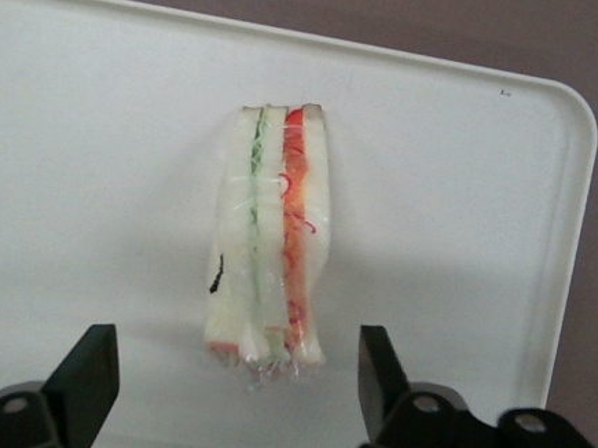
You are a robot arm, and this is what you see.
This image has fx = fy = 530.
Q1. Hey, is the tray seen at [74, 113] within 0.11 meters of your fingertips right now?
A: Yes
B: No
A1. B

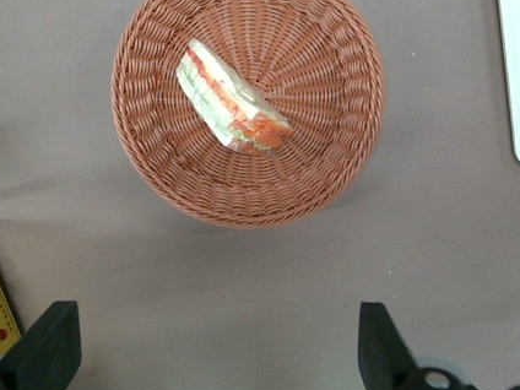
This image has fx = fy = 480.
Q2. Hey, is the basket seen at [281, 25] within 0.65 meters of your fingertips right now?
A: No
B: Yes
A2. B

